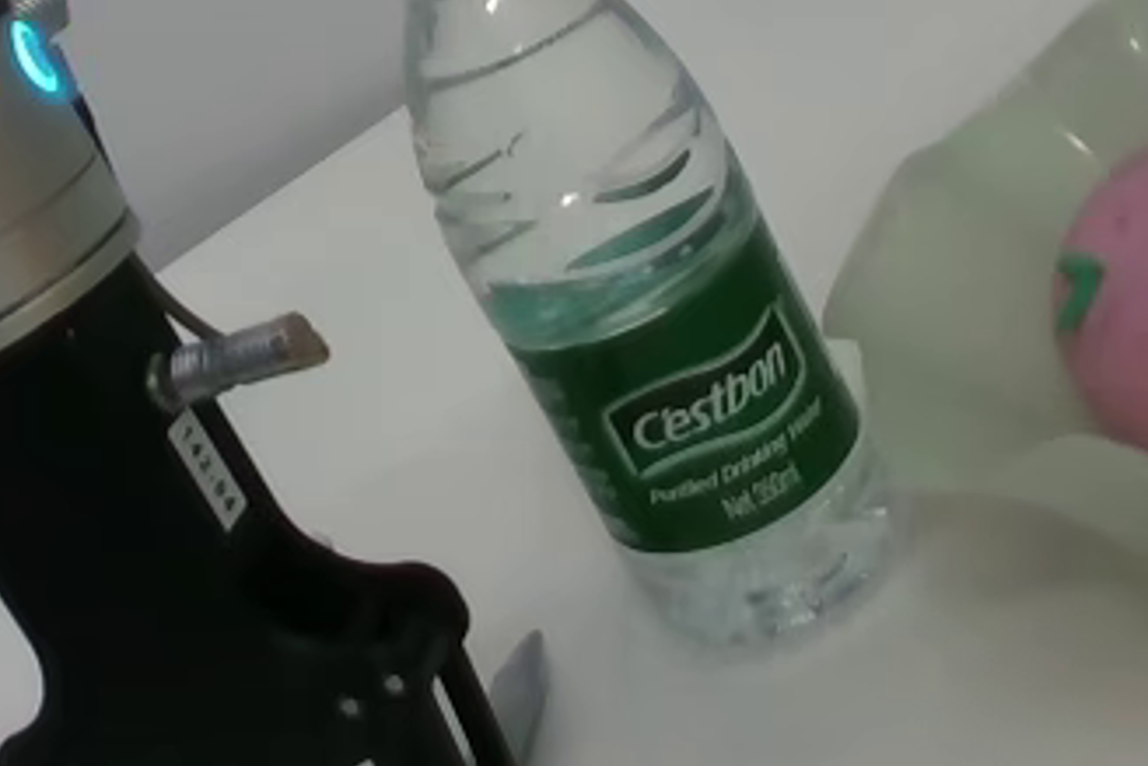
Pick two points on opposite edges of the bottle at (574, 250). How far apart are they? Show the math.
Actual size: about 5.8 cm
Edges: (481, 303), (737, 158)
Size in pixels = sqrt((737 - 481)^2 + (303 - 158)^2) = 294 px
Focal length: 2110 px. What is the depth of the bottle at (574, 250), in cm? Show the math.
Depth = focal length * actual size / size in pixels = 2110 * 5.8 / 294 = 41.6 cm
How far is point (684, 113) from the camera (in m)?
0.41
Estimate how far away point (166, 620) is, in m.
0.34
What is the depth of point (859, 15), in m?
0.72
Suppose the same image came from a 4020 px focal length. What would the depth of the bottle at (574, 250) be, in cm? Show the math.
Depth = focal length * actual size / size in pixels = 4020 * 5.8 / 294 = 79.3 cm
